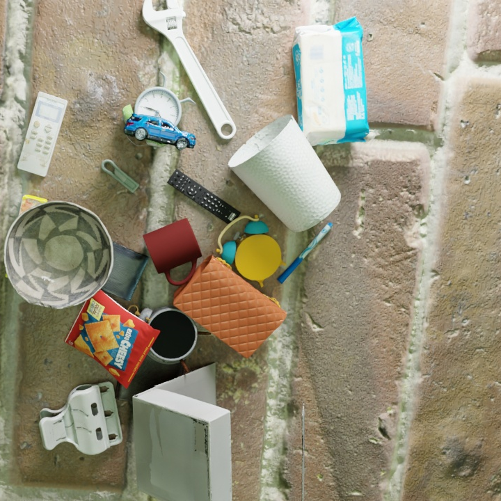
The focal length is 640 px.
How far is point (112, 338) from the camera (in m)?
1.103
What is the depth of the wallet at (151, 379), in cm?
116.7
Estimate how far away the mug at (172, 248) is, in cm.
110.5
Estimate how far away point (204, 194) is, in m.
1.125
